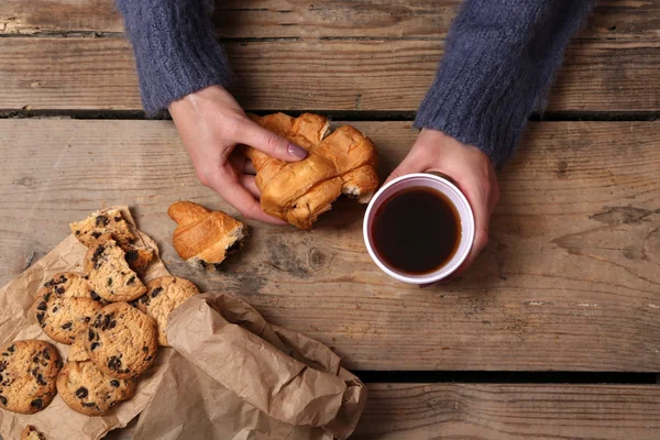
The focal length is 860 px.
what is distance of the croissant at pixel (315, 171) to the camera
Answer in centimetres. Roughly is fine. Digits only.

70

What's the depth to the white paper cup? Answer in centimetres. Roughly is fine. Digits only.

68

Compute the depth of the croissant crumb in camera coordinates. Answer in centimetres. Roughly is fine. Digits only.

75

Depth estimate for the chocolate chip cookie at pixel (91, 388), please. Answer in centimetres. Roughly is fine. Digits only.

72

